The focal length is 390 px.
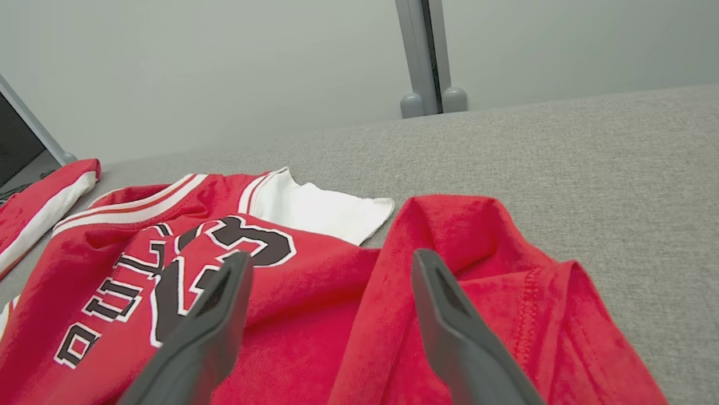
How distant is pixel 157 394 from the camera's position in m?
0.06

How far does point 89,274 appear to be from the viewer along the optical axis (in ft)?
0.77

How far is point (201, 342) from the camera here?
0.07 metres

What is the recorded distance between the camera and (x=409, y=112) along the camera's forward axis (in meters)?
0.69

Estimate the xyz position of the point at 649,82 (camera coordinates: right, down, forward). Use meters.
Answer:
(0.398, -0.164, 0.578)

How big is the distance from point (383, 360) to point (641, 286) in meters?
0.12

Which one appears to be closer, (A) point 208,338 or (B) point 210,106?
(A) point 208,338

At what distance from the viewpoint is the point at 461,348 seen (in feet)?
0.24

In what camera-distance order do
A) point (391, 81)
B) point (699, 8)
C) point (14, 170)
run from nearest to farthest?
point (699, 8), point (391, 81), point (14, 170)

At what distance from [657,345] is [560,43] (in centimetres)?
52.8

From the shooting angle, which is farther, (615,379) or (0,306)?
(0,306)

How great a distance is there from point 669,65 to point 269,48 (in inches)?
23.23

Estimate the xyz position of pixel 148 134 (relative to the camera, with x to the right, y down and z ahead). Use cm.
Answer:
(-49.1, -15.8, 88.6)

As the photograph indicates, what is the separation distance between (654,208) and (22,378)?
351 millimetres

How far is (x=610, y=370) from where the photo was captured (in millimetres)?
134

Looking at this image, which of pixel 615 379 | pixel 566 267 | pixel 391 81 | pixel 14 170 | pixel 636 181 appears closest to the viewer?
pixel 615 379

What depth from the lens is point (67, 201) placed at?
0.40 metres

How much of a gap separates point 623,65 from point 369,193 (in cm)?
49.5

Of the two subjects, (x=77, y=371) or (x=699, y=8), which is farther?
(x=699, y=8)

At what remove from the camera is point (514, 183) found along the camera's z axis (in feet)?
0.83

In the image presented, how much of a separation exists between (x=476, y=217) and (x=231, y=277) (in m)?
0.13

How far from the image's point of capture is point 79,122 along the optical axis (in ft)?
3.01

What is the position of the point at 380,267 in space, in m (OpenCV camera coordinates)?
(0.009, 0.028, 0.171)
